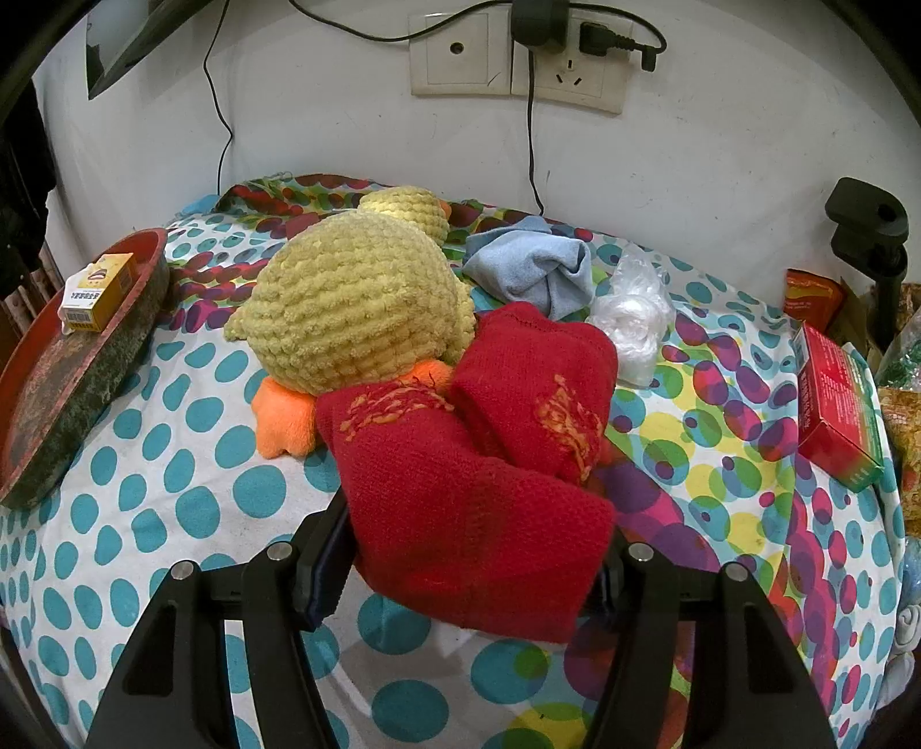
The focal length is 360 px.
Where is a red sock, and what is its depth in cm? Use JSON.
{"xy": [532, 388], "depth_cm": 9.5}
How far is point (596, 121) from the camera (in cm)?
19.5
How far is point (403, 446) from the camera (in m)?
0.078
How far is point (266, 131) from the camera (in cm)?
27.4
